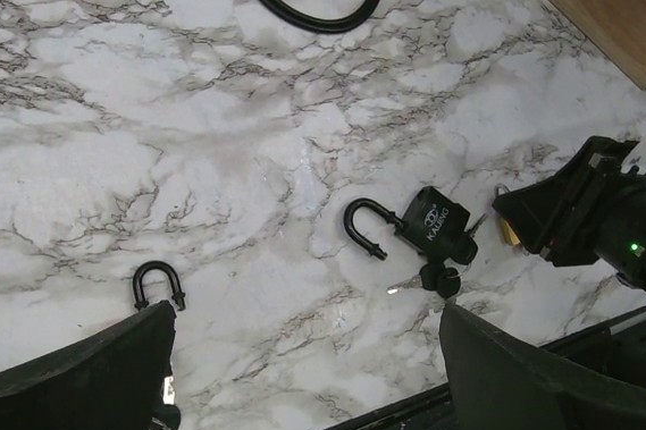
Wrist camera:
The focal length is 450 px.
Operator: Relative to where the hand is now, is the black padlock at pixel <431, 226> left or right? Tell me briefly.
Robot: That's right.
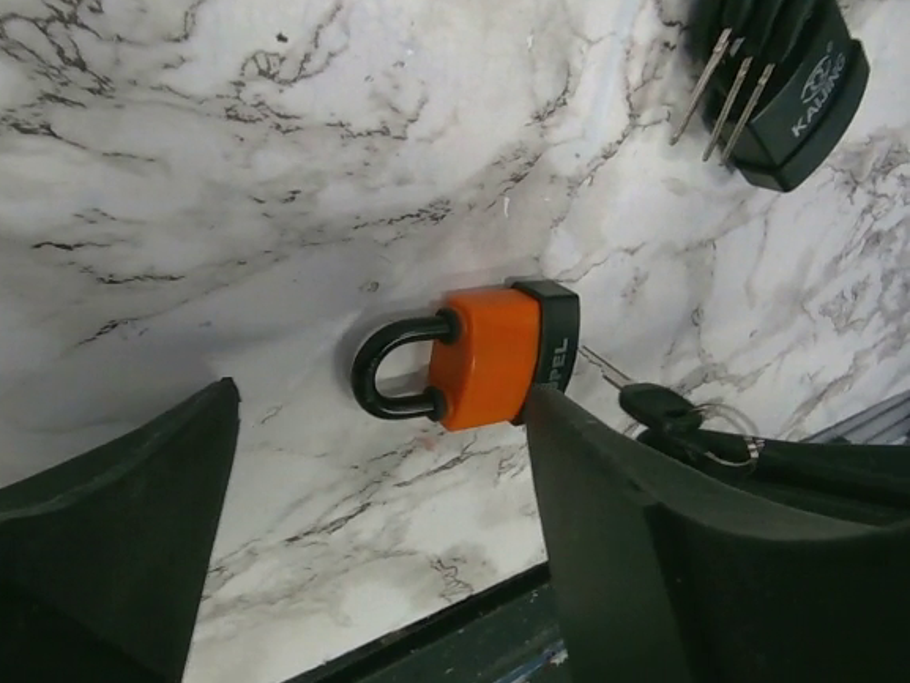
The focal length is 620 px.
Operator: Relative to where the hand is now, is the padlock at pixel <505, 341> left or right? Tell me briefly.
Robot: That's right.
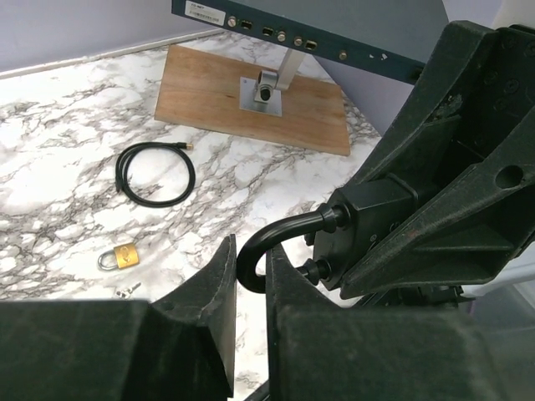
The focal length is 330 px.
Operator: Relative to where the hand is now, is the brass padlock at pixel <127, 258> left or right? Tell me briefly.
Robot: That's left.
